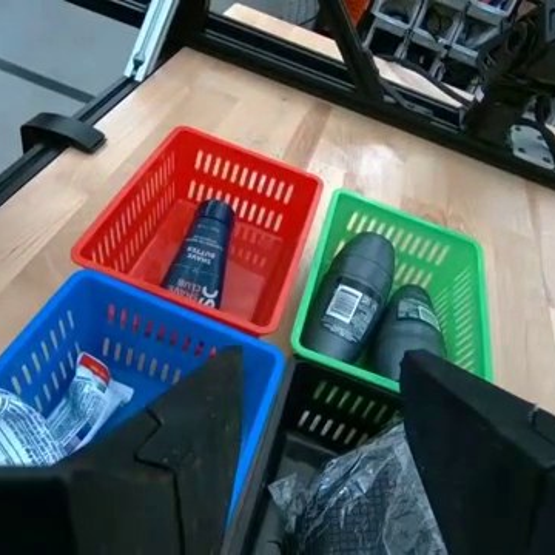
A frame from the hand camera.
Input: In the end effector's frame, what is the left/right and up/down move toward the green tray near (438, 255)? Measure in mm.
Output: You'd move 110 mm to the right and 56 mm down.
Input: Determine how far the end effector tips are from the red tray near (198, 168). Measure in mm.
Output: That's about 287 mm.
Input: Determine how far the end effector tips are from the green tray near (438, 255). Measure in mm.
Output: That's about 280 mm.
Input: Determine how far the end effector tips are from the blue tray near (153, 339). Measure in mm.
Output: That's about 170 mm.
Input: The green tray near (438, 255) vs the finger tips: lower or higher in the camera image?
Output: The green tray near (438, 255) is higher in the camera image.
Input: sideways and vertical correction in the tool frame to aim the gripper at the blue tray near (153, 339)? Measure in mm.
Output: To center the blue tray near (153, 339) on the tool axis, the gripper moves 73 mm to the left and 67 mm down.
